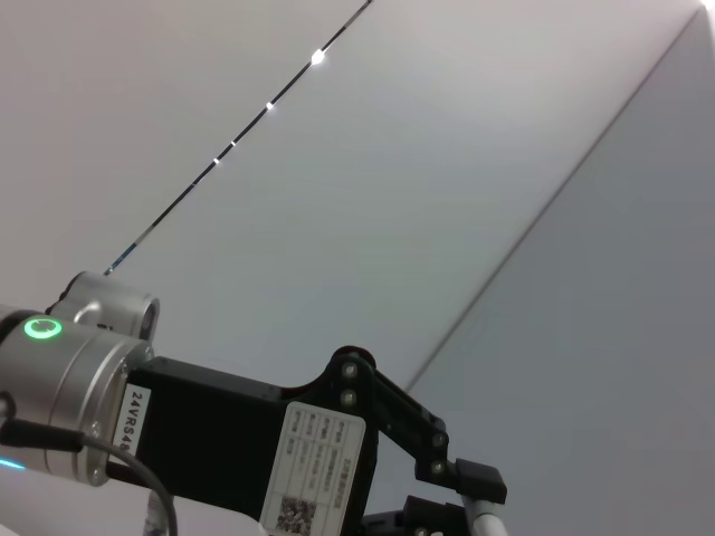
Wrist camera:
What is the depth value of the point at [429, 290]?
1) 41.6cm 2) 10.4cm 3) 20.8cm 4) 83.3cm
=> 4
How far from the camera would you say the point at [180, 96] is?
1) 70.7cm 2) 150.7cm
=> 1
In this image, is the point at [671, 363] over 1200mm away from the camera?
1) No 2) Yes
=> 1
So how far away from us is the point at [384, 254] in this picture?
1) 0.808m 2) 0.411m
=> 1
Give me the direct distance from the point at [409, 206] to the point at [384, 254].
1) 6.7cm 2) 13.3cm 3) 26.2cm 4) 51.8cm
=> 1
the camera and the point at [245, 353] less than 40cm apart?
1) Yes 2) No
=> 2
